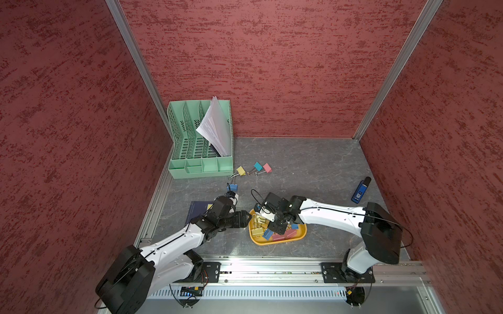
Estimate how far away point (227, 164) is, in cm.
106.8
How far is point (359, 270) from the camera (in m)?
0.620
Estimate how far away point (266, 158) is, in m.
1.135
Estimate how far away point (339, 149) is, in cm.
118.7
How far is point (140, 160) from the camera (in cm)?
90.9
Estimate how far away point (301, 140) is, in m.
1.228
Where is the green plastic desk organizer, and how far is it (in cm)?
(193, 155), 113.1 cm
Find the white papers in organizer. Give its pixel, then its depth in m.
(215, 126), 0.958 m
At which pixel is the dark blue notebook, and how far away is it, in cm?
(197, 208), 92.9 cm
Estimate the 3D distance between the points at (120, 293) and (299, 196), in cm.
51.3
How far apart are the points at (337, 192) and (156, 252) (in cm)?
85.3
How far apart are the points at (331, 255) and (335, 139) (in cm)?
70.0
